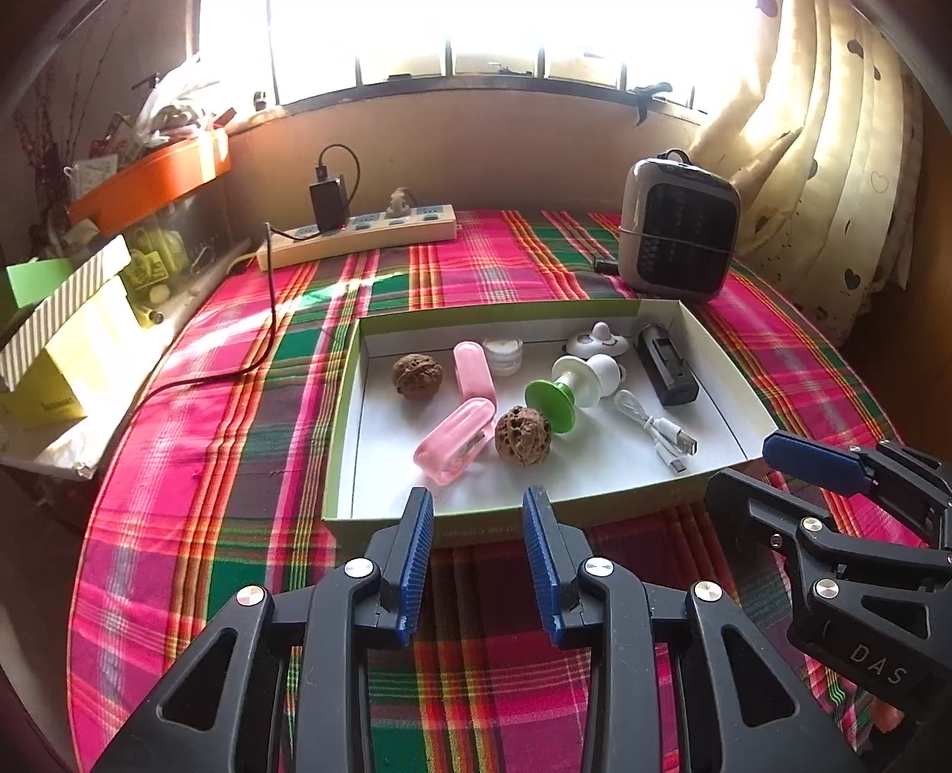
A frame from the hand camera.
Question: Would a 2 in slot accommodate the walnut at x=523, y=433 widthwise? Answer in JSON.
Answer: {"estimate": true}

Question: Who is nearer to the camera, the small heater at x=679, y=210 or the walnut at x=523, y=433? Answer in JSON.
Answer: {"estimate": "walnut"}

